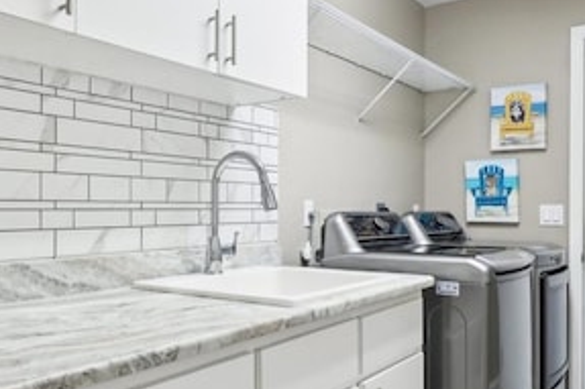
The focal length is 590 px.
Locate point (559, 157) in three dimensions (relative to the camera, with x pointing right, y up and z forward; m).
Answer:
(1.41, 0.19, 3.29)

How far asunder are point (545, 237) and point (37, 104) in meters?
2.77

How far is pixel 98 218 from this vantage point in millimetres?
1603

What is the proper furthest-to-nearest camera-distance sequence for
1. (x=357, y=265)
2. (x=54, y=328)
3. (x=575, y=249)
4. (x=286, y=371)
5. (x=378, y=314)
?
(x=575, y=249) → (x=357, y=265) → (x=378, y=314) → (x=286, y=371) → (x=54, y=328)

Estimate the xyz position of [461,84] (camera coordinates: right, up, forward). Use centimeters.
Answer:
(92, 61, 336)

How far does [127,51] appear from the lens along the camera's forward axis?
53.5 inches

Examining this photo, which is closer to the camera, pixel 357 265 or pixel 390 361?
pixel 390 361

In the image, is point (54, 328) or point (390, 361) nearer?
point (54, 328)

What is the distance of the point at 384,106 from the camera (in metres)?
3.22

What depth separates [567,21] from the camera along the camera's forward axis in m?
3.28

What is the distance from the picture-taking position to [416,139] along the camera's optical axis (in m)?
3.61

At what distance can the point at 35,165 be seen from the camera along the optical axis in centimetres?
144

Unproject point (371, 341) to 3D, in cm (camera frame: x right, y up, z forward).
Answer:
(21, -40, 164)

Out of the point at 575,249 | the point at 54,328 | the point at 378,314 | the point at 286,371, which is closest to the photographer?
the point at 54,328

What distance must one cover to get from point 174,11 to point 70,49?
0.90 ft

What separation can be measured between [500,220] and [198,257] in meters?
2.10

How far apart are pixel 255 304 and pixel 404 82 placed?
7.65 ft

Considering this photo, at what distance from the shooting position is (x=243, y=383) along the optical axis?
1.16 meters

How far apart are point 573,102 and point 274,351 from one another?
2614 mm

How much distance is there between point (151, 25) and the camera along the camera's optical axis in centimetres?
138

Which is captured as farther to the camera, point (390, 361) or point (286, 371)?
point (390, 361)

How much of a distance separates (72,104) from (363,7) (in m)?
1.87

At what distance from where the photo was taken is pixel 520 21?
3414 mm
